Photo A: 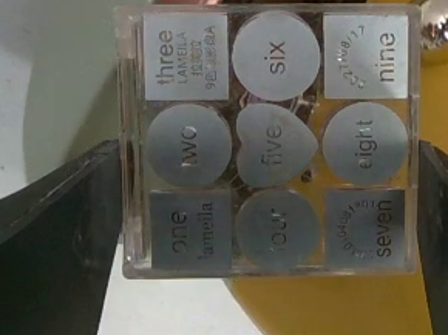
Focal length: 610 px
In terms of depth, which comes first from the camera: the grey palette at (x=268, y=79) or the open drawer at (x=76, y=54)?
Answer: the grey palette
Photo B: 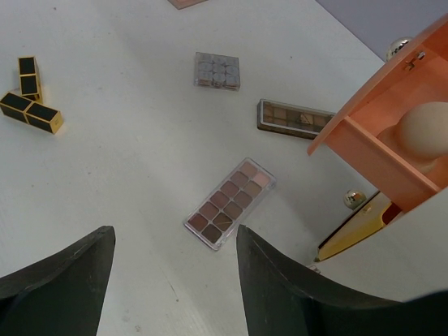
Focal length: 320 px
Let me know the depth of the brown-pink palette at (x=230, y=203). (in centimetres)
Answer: 38.9 centimetres
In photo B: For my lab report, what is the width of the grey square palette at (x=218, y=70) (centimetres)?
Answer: 7.2 centimetres
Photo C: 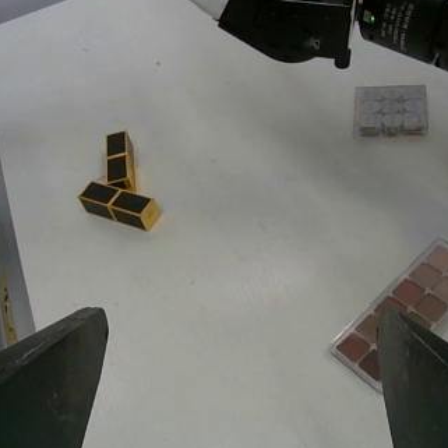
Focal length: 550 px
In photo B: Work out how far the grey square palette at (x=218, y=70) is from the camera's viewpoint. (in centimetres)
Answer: 49.0 centimetres
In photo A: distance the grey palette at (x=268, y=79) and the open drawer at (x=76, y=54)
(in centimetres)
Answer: 7.9 centimetres
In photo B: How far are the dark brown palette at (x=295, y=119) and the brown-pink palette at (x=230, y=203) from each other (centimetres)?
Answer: 18.3 centimetres
